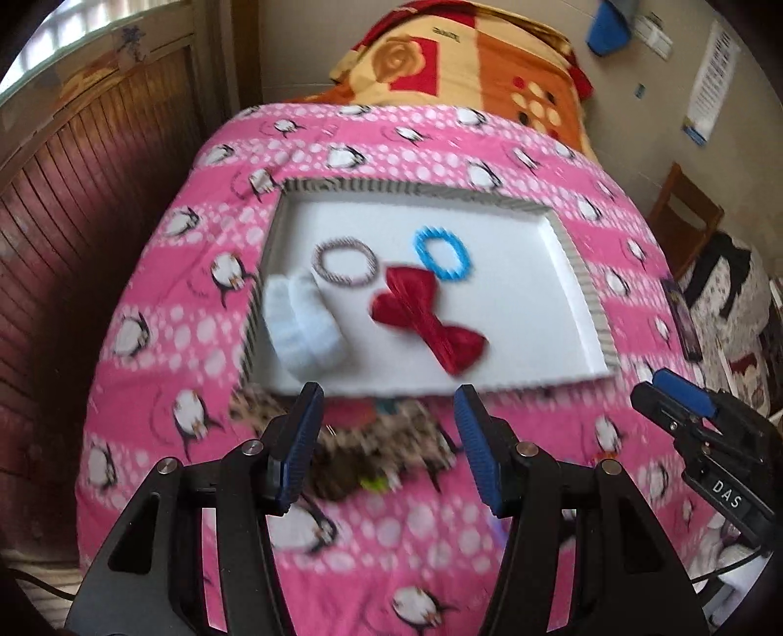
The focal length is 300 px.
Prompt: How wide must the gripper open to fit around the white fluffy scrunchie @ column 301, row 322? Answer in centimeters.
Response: 4.8

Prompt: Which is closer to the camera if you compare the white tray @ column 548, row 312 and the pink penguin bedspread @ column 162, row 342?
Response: pink penguin bedspread

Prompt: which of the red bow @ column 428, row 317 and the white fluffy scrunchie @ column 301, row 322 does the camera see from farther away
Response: red bow

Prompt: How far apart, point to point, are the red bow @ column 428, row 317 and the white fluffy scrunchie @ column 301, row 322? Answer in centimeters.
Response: 10.0

